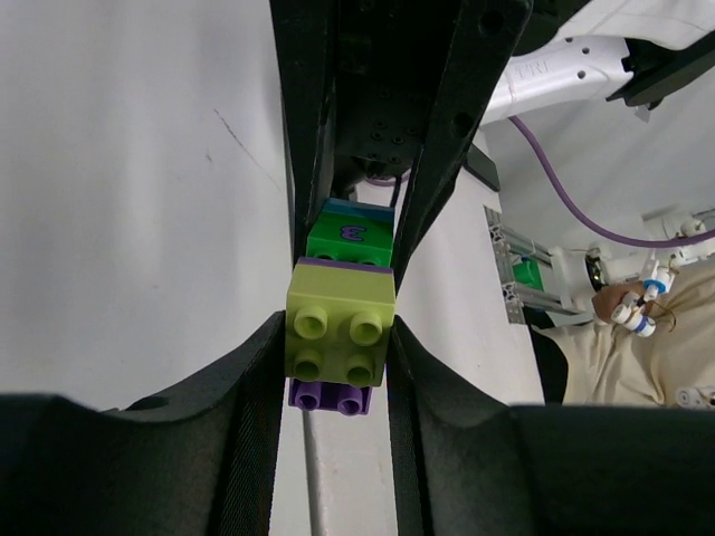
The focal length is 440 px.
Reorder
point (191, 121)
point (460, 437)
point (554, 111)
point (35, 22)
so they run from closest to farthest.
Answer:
1. point (460, 437)
2. point (35, 22)
3. point (191, 121)
4. point (554, 111)

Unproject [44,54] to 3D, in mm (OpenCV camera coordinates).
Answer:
(-228, -158, 316)

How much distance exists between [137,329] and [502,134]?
123.1 cm

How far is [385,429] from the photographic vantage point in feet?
1.553

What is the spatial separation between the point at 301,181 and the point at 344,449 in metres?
0.327

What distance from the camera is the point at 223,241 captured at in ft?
1.274

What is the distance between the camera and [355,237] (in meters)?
0.162

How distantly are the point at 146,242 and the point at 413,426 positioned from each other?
307 millimetres

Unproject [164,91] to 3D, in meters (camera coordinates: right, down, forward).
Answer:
(-0.170, -0.160, 0.386)

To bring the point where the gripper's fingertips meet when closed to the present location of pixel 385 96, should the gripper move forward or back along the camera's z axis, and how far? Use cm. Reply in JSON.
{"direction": "forward", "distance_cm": 2.8}

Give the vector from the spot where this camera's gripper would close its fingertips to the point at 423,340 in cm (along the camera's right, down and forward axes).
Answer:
(9.7, 7.5, 43.9)

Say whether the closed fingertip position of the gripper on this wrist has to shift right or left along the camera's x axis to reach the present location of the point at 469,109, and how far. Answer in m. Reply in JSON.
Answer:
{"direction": "right", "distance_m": 0.044}

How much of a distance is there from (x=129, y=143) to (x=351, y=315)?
0.308m

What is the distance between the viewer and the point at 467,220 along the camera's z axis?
80.7cm

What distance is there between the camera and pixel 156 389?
0.309 metres

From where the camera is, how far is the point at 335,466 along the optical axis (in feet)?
1.324

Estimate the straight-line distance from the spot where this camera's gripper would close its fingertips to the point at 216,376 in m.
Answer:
0.063

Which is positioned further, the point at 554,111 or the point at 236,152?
the point at 554,111

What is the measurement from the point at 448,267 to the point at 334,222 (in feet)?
1.813

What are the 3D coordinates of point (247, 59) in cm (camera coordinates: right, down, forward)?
(-12.0, -23.3, 47.9)

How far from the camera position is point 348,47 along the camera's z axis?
160 millimetres

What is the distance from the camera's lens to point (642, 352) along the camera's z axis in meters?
0.992

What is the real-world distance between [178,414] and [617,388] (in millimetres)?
1095

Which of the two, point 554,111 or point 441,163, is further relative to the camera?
point 554,111

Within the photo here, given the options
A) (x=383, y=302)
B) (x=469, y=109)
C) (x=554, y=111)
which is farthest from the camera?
(x=554, y=111)

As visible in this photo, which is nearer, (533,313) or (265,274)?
(265,274)

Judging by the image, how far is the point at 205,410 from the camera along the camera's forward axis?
0.232ft
